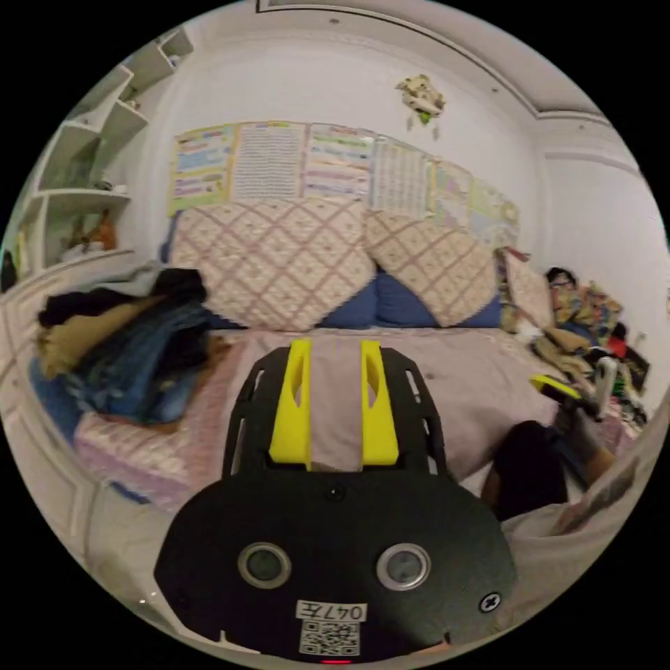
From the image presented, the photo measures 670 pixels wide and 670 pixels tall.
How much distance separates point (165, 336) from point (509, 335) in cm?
274.7

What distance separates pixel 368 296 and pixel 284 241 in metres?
0.703

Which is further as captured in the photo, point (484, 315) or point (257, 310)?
point (484, 315)

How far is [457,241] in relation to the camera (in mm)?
1460

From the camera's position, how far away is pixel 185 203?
46.17 inches

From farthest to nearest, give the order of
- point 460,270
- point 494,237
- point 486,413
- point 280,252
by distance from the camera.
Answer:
point 494,237 → point 460,270 → point 280,252 → point 486,413

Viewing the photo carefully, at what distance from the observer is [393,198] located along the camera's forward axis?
1591 mm

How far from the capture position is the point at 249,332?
1.196m

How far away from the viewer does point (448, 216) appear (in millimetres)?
1794

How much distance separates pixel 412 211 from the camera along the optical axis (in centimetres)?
169.5

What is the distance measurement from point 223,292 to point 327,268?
0.696m

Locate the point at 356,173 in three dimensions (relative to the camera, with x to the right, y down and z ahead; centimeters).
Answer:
(15.6, -152.6, 138.8)

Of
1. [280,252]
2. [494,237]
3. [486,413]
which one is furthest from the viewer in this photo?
[494,237]

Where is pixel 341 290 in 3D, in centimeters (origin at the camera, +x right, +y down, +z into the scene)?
(1.7, -34.5, 130.0)

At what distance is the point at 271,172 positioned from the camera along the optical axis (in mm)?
1248

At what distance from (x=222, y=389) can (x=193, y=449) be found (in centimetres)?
30.9

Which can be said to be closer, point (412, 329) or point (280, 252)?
point (280, 252)

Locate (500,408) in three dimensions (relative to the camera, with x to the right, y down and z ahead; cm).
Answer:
(87.6, 36.5, 81.1)

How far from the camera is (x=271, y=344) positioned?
3.594ft

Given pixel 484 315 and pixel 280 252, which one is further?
pixel 484 315

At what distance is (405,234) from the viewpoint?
4.448ft

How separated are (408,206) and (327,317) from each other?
4.923ft

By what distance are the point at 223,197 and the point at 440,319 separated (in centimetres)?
218.4
